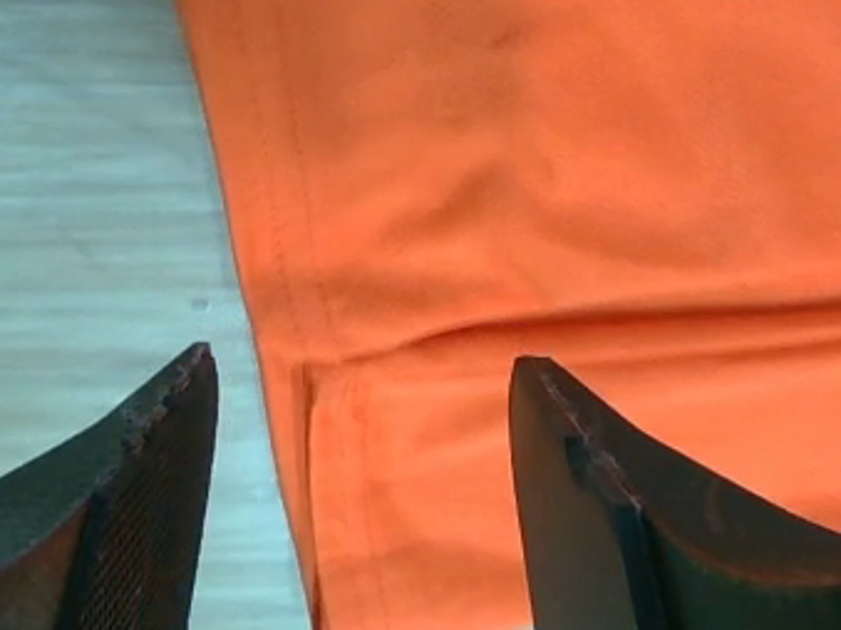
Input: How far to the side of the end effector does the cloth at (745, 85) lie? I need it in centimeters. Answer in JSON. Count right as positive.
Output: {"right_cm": 7.4}
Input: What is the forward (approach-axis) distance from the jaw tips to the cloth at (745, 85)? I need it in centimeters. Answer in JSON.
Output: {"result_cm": 6.7}
